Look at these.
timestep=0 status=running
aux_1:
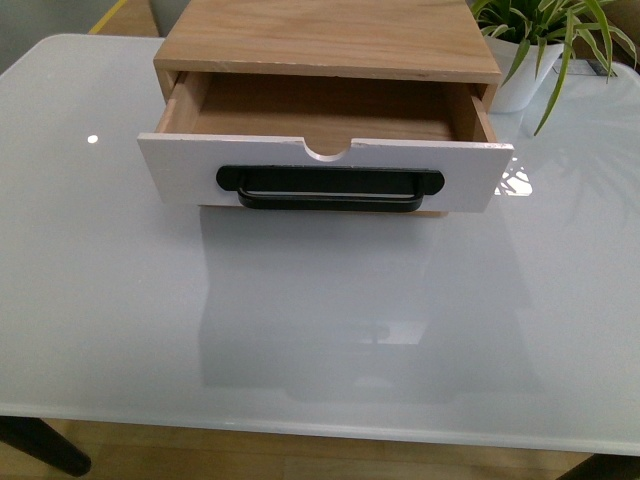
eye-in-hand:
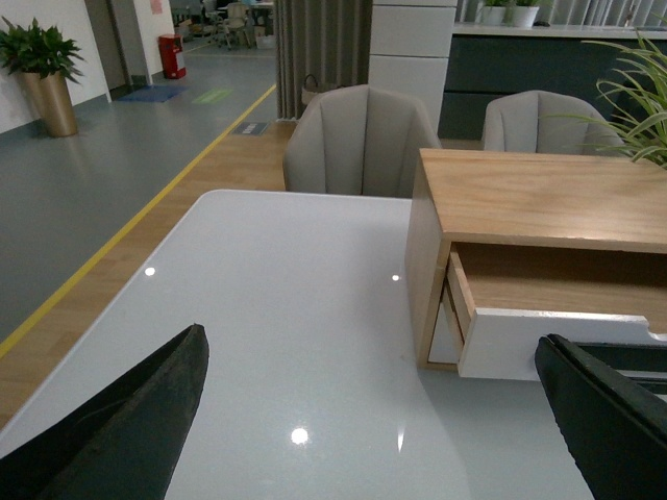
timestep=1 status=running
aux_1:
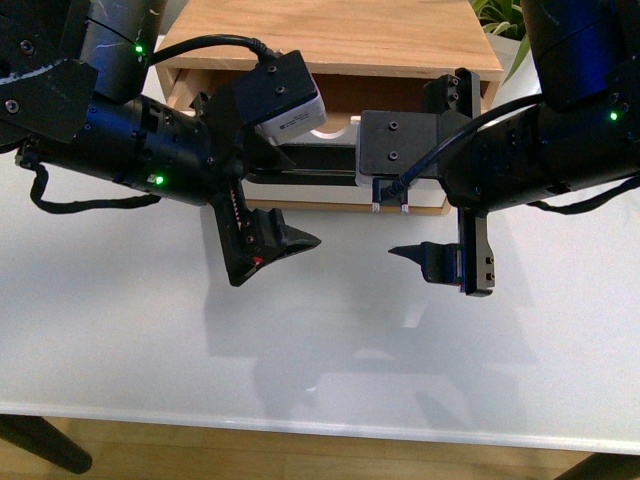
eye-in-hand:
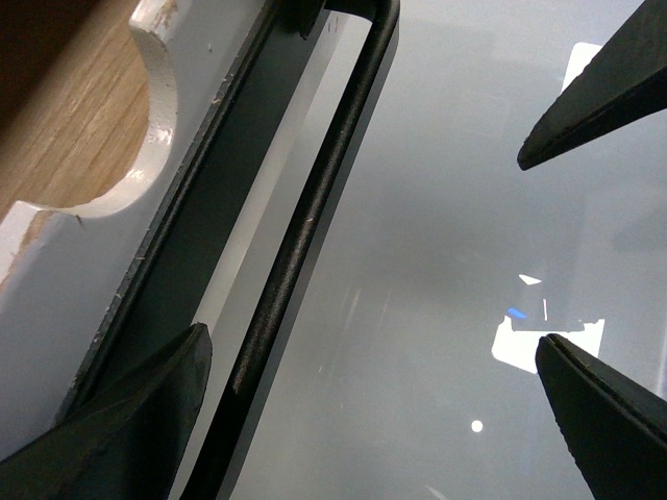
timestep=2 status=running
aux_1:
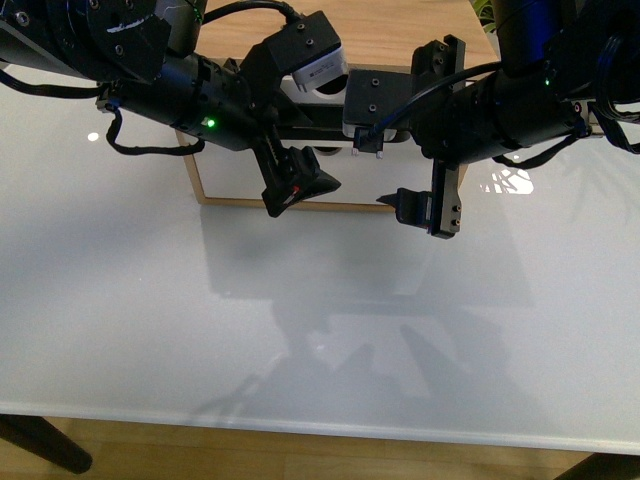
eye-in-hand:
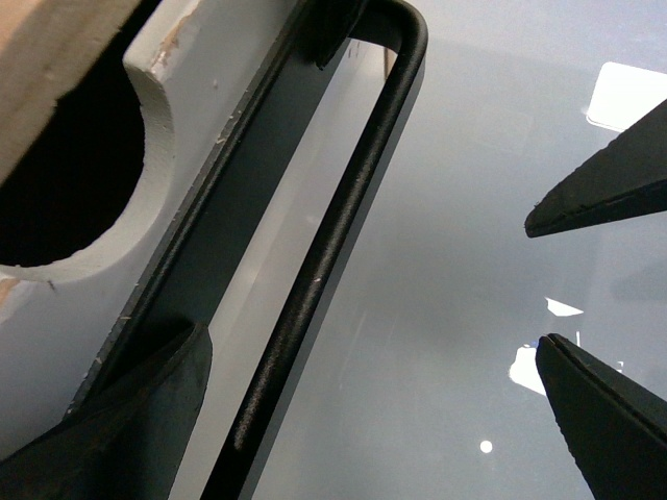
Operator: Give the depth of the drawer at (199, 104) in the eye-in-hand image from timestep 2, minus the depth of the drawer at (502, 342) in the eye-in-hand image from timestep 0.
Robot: -0.266 m
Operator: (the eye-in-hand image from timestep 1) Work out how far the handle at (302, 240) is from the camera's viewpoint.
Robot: about 0.096 m
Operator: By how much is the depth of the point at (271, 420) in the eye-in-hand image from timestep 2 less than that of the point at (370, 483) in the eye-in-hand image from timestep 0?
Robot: 0.332 m
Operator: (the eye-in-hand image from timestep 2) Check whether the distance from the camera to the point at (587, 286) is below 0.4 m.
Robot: yep
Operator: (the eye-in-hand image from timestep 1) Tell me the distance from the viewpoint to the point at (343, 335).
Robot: about 0.258 m
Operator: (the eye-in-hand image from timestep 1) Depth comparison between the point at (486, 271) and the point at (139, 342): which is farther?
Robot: the point at (486, 271)
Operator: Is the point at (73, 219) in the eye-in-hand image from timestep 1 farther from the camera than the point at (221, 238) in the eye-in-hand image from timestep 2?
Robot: nope
